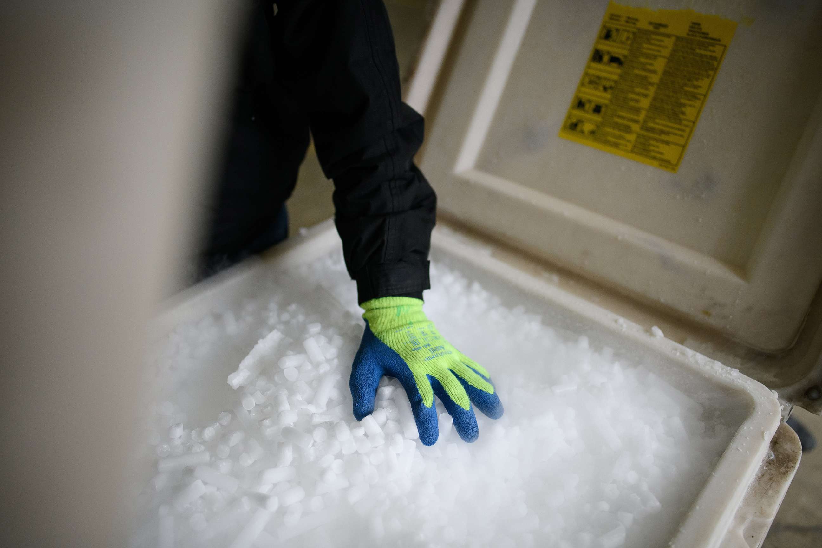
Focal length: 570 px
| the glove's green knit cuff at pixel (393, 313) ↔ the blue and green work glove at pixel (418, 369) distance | 8.1 cm |
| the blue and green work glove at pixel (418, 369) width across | 13.3 cm |
